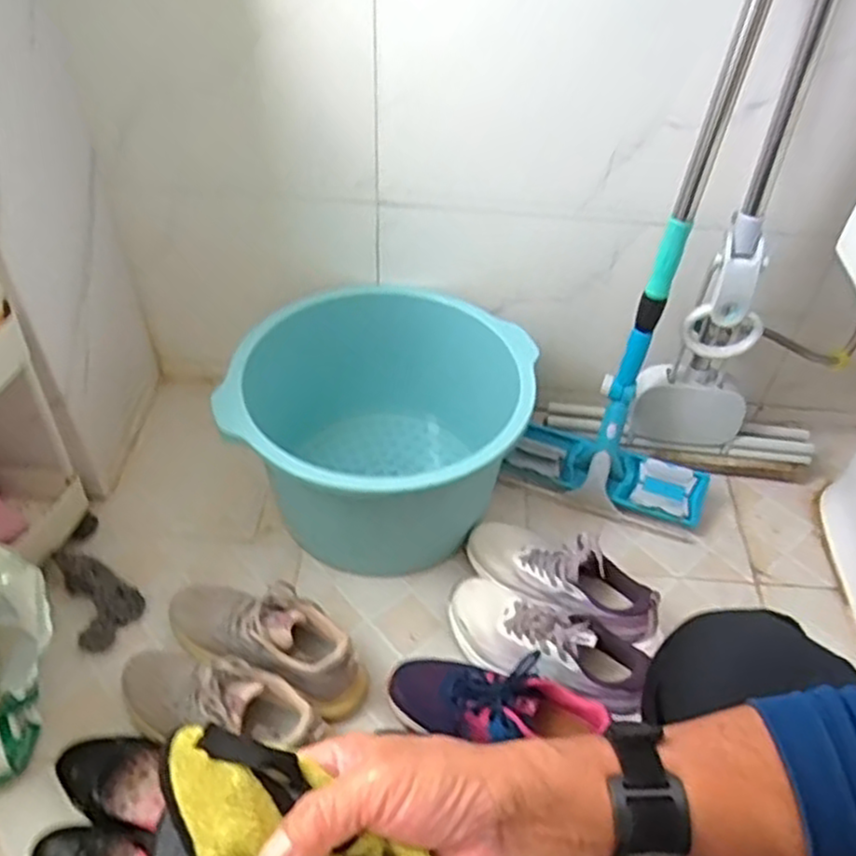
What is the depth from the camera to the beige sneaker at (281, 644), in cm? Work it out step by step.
Opposite edges: (176, 593), (367, 692)
Physical size across the view ≈ 24.4 cm
Size in pixels = √((367 − 176)² + (692 − 593)²) = 215 px
Focal length ≈ 750 px
Depth = focal length × physical size ÷ size in pixels = 750 × 24.4 ÷ 215 = 85.1 cm
